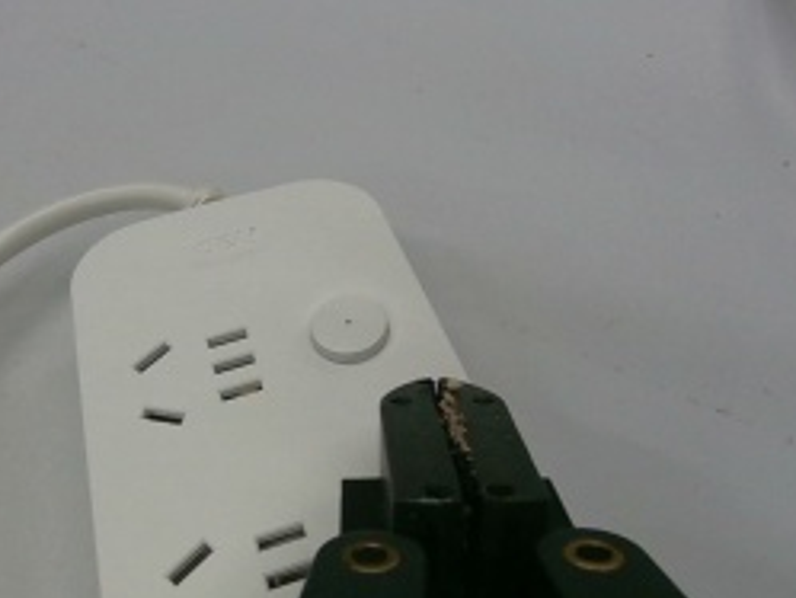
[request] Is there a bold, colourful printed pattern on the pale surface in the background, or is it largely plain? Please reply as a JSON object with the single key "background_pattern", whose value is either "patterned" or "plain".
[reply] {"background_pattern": "plain"}
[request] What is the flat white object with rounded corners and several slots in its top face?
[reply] A power strip
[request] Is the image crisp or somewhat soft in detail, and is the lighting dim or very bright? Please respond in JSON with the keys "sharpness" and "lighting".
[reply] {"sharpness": "somewhat soft", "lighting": "dim"}
